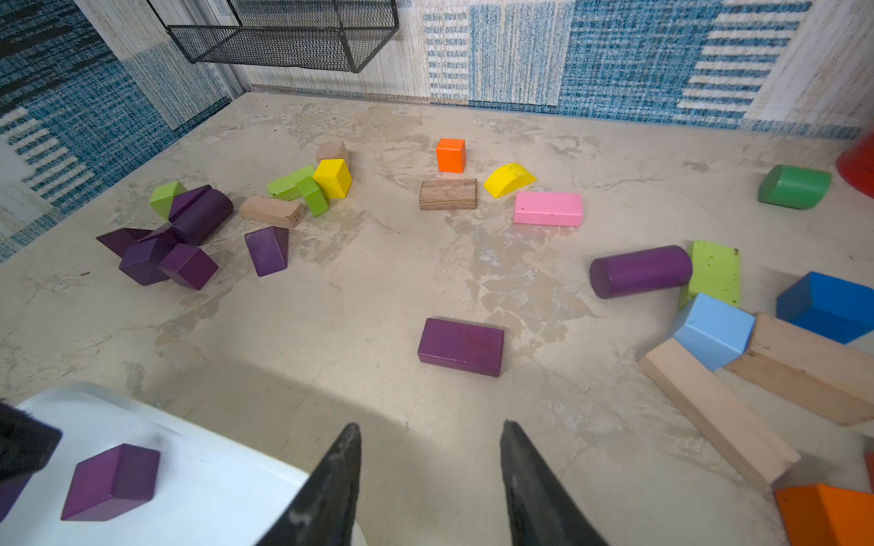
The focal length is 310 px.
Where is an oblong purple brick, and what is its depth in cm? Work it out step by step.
Location: (461, 346)
Endpoints: (421, 338), (502, 353)
Span in pixels = √((502 - 421)² + (353 - 338)²) = 82 px
True span ≈ 5.9 cm
Depth = focal length · true span / span in pixels = 310 · 5.9 / 82 = 22.3 cm
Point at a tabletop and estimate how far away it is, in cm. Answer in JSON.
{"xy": [369, 293], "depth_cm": 27.8}
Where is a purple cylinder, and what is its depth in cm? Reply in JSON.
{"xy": [641, 270], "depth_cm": 22.3}
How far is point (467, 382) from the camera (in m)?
0.221
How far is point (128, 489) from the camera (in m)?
0.188
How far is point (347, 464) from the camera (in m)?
0.079
